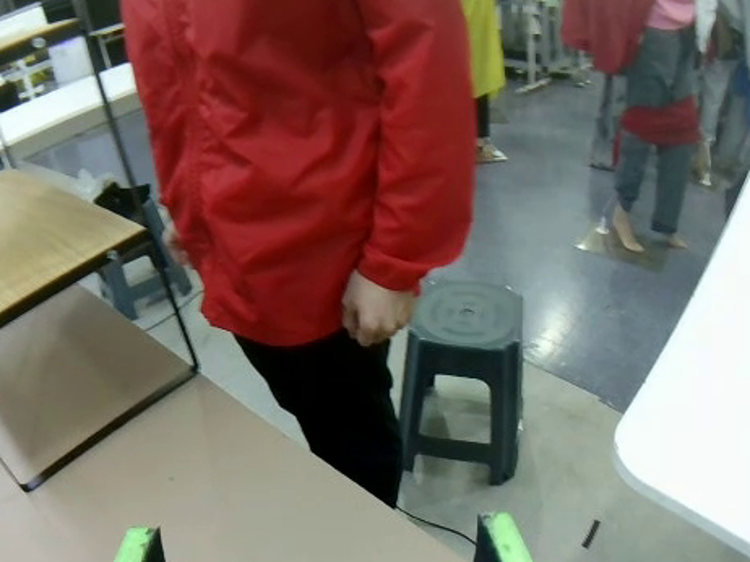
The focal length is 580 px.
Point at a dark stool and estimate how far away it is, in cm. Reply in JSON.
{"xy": [466, 328], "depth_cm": 127.4}
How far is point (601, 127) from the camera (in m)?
2.536
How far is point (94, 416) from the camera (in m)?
0.549
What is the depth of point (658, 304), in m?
1.862
